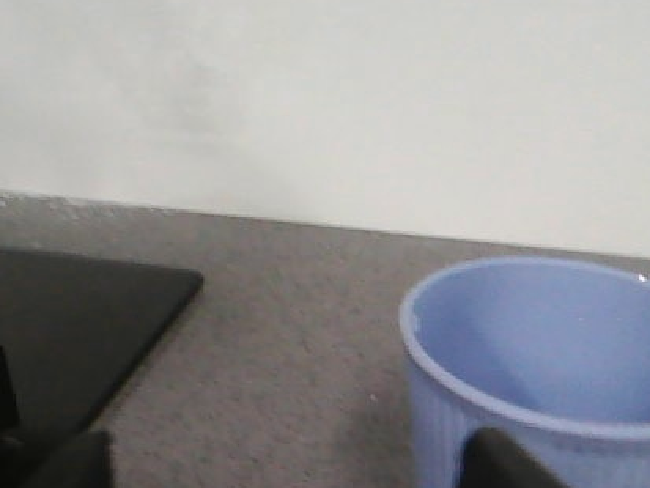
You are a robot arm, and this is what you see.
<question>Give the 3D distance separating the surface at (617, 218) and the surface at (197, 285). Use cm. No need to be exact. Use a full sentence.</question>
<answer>The distance from the surface at (617, 218) to the surface at (197, 285) is 25 cm.</answer>
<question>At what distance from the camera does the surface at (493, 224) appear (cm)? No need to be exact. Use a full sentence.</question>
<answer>The range from the camera to the surface at (493, 224) is 49 cm.</answer>
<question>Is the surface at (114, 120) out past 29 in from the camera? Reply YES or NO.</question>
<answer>NO</answer>
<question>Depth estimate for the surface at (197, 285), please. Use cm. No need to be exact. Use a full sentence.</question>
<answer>From the viewpoint of this photo, the surface at (197, 285) is 43 cm away.</answer>
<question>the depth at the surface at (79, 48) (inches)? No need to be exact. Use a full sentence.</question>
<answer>The surface at (79, 48) appears at a camera distance of 20 in.</answer>
